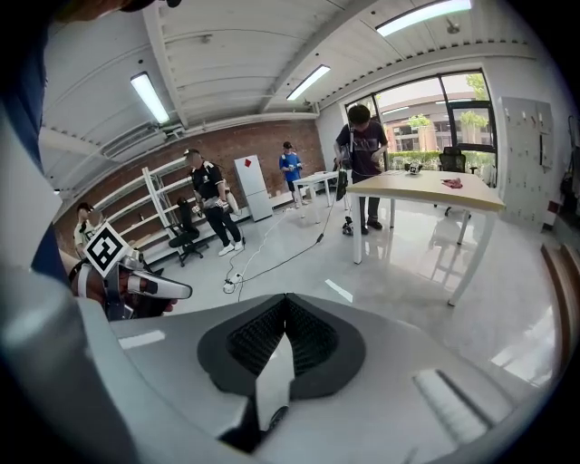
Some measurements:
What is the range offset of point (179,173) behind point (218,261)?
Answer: 0.65 m
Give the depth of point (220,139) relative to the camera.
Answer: 2.79 m
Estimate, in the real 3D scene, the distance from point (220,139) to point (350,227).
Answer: 3.48 m
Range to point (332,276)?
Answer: 1.16 m
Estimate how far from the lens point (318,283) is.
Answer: 1.14 m
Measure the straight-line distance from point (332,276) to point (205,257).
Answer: 2.05 m
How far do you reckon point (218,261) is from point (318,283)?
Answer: 1.52 m
